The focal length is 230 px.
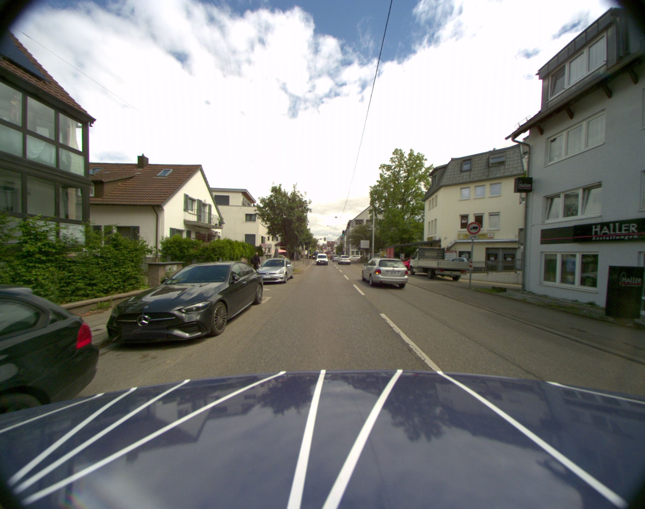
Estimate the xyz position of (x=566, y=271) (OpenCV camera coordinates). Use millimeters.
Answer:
(10287, 603, 9584)

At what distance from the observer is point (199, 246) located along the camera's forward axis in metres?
13.1

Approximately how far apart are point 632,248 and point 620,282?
3.62 metres

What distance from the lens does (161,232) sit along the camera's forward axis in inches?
602

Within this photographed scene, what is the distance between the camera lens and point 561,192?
31.7ft

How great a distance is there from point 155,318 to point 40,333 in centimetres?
178

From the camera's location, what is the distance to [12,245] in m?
4.74

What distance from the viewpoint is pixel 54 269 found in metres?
5.47

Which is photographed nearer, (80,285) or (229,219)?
(80,285)

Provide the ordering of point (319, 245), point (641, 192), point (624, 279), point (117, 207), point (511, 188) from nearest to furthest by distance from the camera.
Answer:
point (624, 279) → point (641, 192) → point (117, 207) → point (511, 188) → point (319, 245)

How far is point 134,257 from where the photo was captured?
7.59 m

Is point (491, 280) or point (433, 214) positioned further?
point (433, 214)

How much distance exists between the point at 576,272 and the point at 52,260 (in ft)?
56.5

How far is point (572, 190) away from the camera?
9181mm

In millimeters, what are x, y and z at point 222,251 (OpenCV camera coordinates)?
(-5875, -327, 13162)

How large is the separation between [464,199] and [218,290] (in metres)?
25.8

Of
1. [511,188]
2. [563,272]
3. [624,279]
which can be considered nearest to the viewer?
[624,279]

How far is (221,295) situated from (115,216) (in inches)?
638

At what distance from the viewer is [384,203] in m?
40.5

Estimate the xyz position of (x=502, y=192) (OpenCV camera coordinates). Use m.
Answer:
(16.97, -6.09, 21.55)

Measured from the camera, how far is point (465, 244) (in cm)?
2328

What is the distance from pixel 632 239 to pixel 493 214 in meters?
16.5

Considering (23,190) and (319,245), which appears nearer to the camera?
(23,190)
